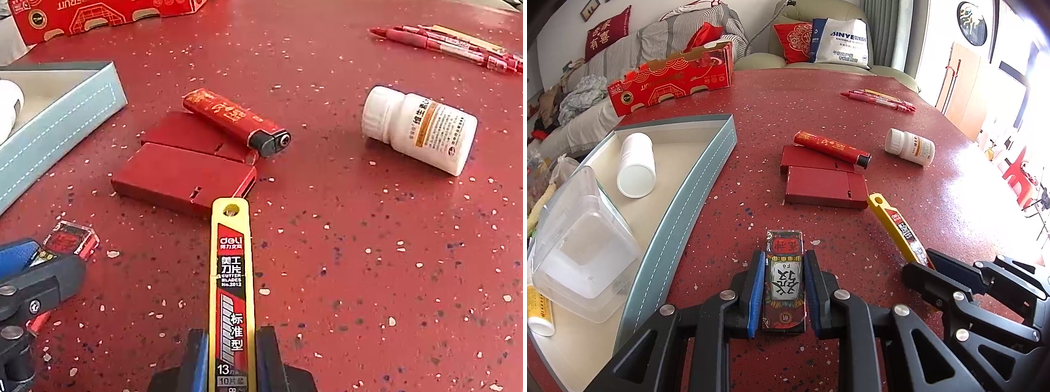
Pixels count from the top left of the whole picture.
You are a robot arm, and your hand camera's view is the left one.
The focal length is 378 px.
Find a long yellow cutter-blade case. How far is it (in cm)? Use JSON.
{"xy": [232, 289], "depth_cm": 12.7}
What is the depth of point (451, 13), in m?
0.351
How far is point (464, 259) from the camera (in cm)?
13.9
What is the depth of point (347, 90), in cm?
23.5
